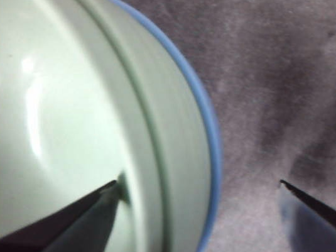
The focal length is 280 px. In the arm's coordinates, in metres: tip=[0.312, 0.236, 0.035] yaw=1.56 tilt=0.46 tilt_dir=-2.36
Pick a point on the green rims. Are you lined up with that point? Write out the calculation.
Green rims: at (151, 140)
Where the gripper would land: (212, 178)
Gap right in the picture ~ 0.008 m, after correcting for the viewing angle (in raw pixels, the point is left of the landing spot)
Gap up in the picture ~ 0.027 m
Picture right, in the arm's axes = (cos(yaw), sin(yaw)) = (cos(1.56), sin(1.56)) = (0.011, 1.000)
Picture up, in the arm's axes = (-sin(yaw), cos(yaw)) = (-1.000, 0.011)
Move = gap right * picture right + gap up * picture up = 0.008 * (0.011, 1.000) + 0.027 * (-1.000, 0.011) = (-0.027, 0.008) m
Target = tip + move = (0.312, 0.236) + (-0.027, 0.008) = (0.285, 0.244) m
Length of the move = sqrt((-0.027)**2 + 0.008**2) = 0.028 m
Lined up (within 0.02 m)? 0.028 >= 0.02, so no
